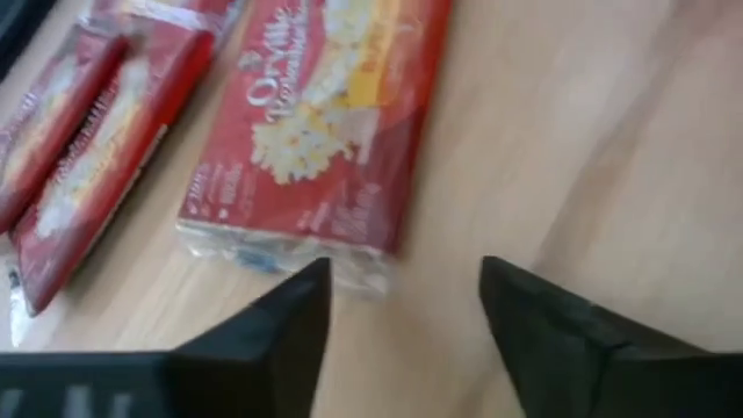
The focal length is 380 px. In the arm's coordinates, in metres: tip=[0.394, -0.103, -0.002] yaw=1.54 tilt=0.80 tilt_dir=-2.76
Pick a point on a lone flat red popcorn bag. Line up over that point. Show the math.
Lone flat red popcorn bag: pixel (316, 128)
Going straight down, the gripper lands at: (418, 283)
Offset right in the image: about -0.034 m
Offset up in the image: about 0.059 m
Image right, in the arm's axes = (cos(yaw), sin(yaw)) = (cos(1.54), sin(1.54)) = (0.031, 1.000)
Image up, in the arm's axes = (-sin(yaw), cos(yaw)) = (-1.000, 0.031)
Move = offset right * image right + offset up * image up = -0.034 * (0.031, 1.000) + 0.059 * (-1.000, 0.031) = (-0.060, -0.032) m
Goal = tip + move = (0.394, -0.103) + (-0.060, -0.032) = (0.334, -0.135) m
Length of the move = sqrt((-0.060)^2 + (-0.032)^2) = 0.068 m
Lined up before the move (within 0.02 m)? 0.068 >= 0.02, so no
